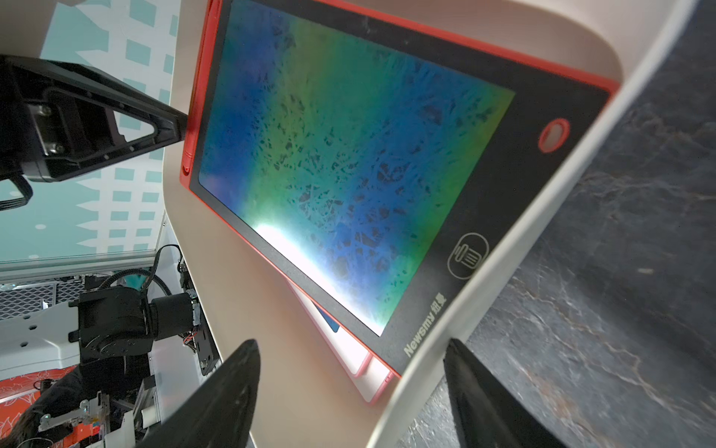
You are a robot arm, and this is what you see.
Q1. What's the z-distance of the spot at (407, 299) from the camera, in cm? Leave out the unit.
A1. 11.3

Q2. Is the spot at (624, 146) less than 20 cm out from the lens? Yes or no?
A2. yes

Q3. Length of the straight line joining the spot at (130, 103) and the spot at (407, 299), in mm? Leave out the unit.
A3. 214

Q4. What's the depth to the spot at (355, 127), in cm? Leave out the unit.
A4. 12.3

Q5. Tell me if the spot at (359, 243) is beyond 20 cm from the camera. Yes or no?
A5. no

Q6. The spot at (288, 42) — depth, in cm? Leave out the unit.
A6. 13.7

